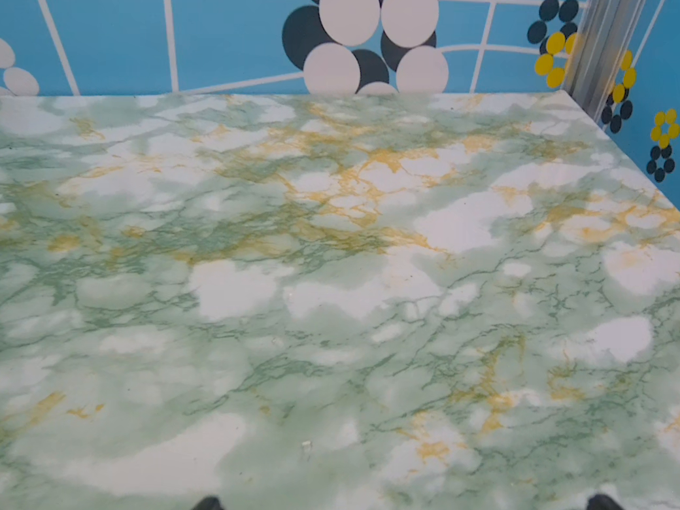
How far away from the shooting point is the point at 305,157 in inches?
13.16

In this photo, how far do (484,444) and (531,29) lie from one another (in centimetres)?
40.5

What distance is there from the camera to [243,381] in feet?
0.667

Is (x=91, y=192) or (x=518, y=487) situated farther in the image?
(x=91, y=192)

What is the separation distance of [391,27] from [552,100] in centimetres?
16.9

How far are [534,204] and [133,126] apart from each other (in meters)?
0.304

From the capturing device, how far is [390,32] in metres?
0.423

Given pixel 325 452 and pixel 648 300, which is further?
pixel 648 300

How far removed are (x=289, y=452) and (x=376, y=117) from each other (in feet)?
0.910

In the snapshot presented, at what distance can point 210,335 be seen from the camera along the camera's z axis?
0.222m

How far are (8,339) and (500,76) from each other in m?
0.453

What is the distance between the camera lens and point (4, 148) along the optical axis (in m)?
0.338

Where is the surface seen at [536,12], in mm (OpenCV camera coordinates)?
(196, -224, 418)

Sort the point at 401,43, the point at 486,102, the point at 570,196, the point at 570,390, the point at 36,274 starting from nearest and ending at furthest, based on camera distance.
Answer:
the point at 570,390 < the point at 36,274 < the point at 570,196 < the point at 486,102 < the point at 401,43

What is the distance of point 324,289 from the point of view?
241 millimetres

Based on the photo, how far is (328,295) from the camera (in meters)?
0.239

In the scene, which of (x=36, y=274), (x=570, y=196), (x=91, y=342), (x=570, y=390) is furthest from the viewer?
(x=570, y=196)

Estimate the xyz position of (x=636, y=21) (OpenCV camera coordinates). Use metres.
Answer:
(0.281, -0.207, 0.388)

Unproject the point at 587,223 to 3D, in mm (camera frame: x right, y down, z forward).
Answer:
(169, -20, 280)

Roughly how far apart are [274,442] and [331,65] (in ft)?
1.161

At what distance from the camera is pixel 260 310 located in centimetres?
23.2

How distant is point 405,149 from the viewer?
34.5 centimetres

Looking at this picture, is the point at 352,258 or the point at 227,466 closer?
the point at 227,466
